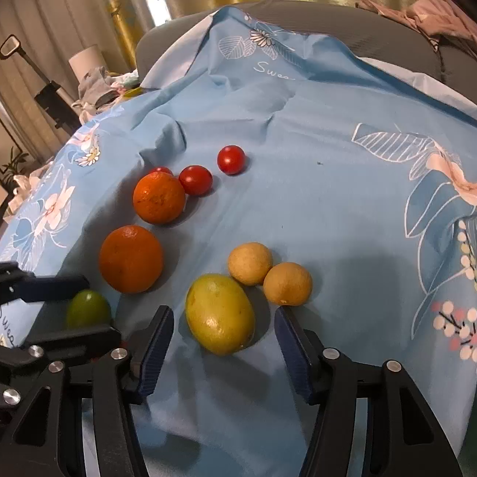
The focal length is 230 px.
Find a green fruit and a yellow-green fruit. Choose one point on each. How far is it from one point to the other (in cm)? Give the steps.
Green fruit: pixel (89, 308), depth: about 12.4 cm
Yellow-green fruit: pixel (219, 312), depth: about 10.3 cm
Gap across the image: about 8.6 cm
Depth gap = 12.4 - 10.3 = 2.1 cm
Total distance = sqrt(gap across the image^2 + depth gap^2) = sqrt(8.6^2 + 2.1^2) = 8.9 cm
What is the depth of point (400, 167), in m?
0.149
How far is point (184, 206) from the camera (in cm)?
17.5
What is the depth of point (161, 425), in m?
0.098
